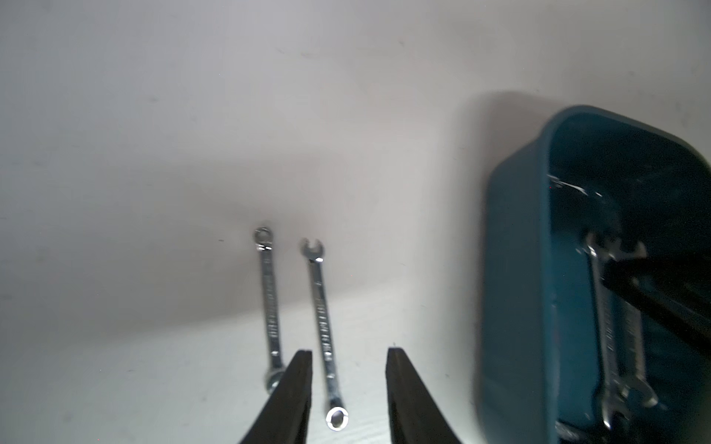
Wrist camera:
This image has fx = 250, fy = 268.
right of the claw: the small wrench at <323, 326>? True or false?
False
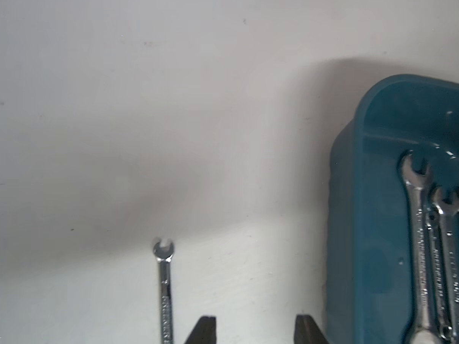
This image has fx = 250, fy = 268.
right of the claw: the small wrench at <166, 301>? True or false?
False
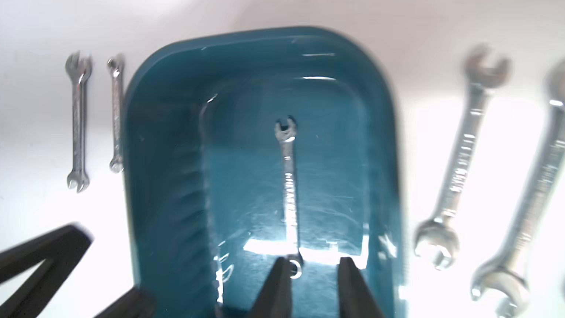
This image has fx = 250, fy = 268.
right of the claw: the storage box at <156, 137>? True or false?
False
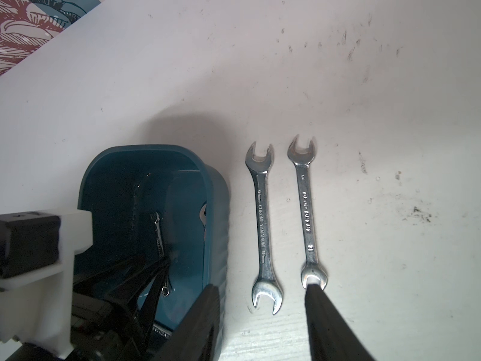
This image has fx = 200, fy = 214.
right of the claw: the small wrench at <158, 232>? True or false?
False
